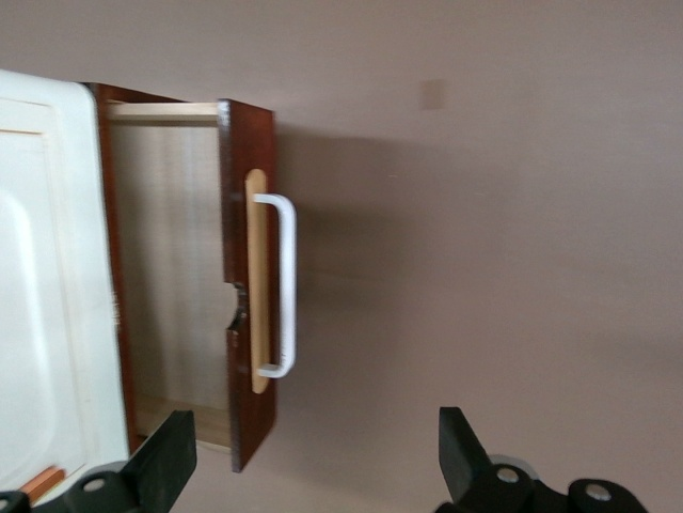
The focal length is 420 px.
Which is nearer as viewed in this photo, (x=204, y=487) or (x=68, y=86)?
(x=68, y=86)

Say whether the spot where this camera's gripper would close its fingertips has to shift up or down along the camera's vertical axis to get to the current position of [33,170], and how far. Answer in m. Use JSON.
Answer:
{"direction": "up", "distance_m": 0.115}

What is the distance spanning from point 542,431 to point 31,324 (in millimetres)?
509

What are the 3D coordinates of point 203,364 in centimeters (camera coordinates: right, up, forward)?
(-15.5, -11.2, 45.3)

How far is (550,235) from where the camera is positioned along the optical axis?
422 millimetres

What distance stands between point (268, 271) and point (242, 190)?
0.09 meters

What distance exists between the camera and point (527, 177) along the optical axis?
41.5 cm

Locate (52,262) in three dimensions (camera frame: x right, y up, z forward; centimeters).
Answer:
(-21.3, 0.0, 30.1)

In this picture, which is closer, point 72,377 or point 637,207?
point 72,377

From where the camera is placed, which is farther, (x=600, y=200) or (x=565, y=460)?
(x=565, y=460)

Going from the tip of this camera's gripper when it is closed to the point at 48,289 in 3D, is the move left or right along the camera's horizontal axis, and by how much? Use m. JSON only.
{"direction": "left", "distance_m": 0.204}

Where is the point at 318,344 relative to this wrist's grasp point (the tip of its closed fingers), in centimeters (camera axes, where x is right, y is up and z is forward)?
(-2.2, -5.4, 37.4)

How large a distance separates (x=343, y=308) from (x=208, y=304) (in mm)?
163

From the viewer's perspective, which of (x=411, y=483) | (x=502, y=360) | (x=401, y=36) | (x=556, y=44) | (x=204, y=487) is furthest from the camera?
(x=204, y=487)

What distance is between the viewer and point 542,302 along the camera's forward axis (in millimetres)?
440

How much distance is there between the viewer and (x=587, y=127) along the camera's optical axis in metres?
0.39

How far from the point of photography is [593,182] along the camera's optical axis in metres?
0.40

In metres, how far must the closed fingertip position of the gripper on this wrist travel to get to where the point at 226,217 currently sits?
0.20

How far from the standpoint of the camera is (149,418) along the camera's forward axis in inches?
16.83

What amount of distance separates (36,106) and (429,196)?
34.7cm

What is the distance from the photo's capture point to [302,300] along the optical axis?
1.735ft

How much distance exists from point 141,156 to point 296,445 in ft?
1.42

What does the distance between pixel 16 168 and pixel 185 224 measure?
0.493 ft

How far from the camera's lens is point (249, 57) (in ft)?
1.55

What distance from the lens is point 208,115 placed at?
33.6cm

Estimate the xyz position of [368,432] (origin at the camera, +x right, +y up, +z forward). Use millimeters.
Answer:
(32, -225, 547)

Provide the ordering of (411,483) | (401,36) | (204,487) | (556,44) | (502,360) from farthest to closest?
(204,487) → (411,483) → (502,360) → (401,36) → (556,44)
